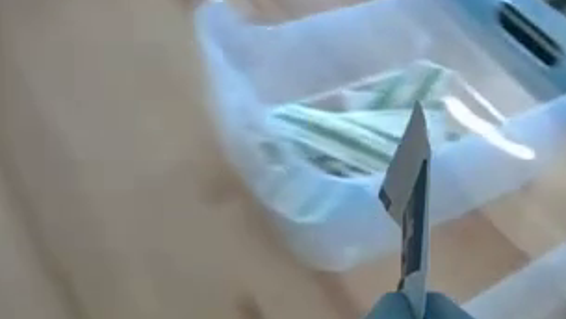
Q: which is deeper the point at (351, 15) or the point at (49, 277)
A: The point at (351, 15), I'd say.
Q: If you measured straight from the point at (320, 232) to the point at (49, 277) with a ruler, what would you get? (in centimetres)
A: Somewhere around 13.0 cm.
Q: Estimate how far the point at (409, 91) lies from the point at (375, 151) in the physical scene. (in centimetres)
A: approx 6.5 cm
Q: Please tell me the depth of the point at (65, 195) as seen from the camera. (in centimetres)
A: Looks like 33.1 cm.
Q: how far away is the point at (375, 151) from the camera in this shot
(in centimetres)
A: I'd estimate 34.3 cm.
